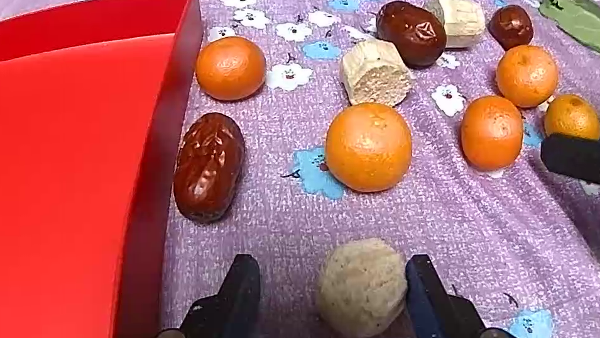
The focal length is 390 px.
Operator: To swap the places of the wrinkled red date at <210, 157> and the beige ball, which way in the image must the wrinkled red date move, left or right?
Robot: right
Operator: If a robot misplaced the wrinkled red date onto the beige ball's location, which direction in the image fixes it, left or right?
Robot: left
Operator: Does a rightward nudge carry the red tray at <63, 265> toward the centre or away from the centre of the image?
Robot: toward the centre
Operator: Would the part of the red tray at <63, 265> be in the half of this photo touching the neighbouring image if the neighbour went on the right?
Robot: no
